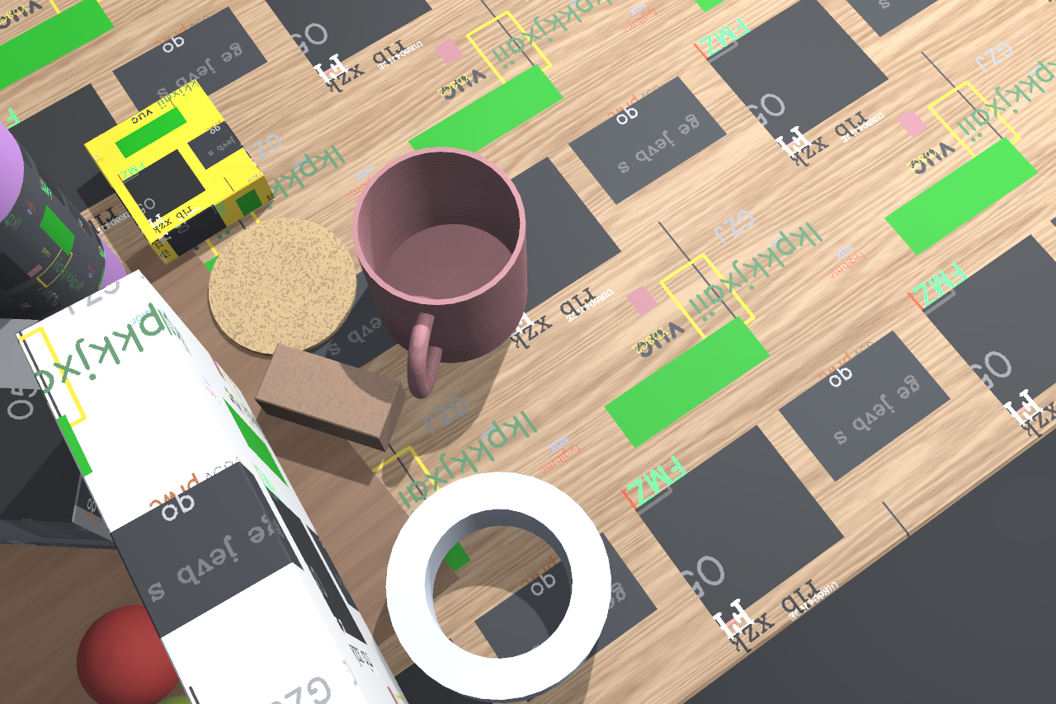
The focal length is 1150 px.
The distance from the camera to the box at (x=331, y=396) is 64.0 cm.
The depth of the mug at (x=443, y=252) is 70.0 cm.
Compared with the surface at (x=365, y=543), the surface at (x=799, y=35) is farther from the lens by 10.7 cm.
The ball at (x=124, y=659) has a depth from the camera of 57.4 cm.
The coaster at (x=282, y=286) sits 69.2 cm from the camera.
